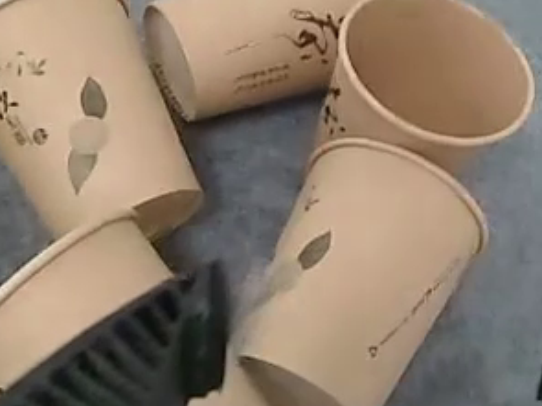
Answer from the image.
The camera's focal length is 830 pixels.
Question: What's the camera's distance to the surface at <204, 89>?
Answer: 0.327 m.

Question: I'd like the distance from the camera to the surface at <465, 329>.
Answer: 0.333 m.

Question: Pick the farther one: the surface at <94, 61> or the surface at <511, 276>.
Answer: The surface at <511, 276>.

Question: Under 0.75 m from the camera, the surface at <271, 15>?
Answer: Yes.

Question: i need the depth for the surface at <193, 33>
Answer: 0.316 m.

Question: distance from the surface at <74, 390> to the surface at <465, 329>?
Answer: 0.257 m.

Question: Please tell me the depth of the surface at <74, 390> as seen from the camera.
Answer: 0.099 m.

